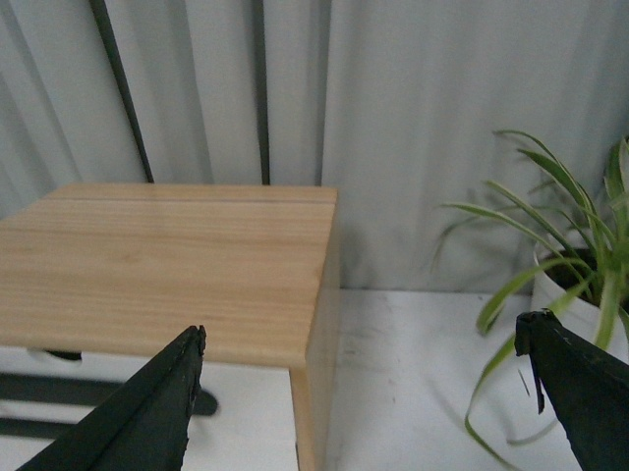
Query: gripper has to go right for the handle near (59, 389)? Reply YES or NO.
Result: NO.
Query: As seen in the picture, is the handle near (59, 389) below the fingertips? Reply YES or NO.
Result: YES.
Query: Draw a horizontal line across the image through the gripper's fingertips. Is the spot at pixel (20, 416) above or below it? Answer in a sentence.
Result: The spot at pixel (20, 416) appears below the gripper's fingertips in the image.
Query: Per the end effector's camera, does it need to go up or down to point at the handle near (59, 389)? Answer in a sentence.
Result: In the camera picture, the jaws need to travel toward the handle near (59, 389) by going down.
